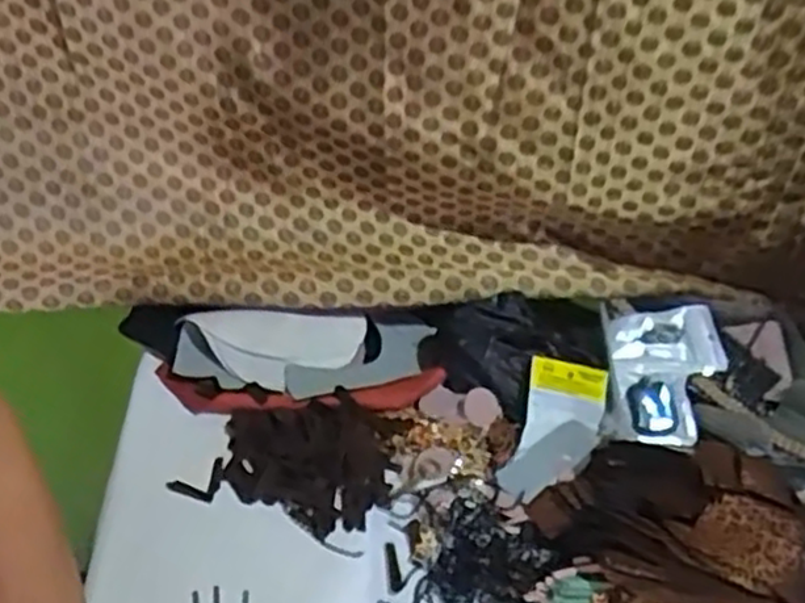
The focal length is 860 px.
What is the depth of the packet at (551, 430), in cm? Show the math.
Edges: (571, 362), (526, 503)
True size ≈ 13.2 cm
Size in the image = √((571 − 526)² + (503 − 362)²) = 148 px
Distance = focal length × true size ÷ size in the image = 860 × 13.2 ÷ 148 = 76.7 cm
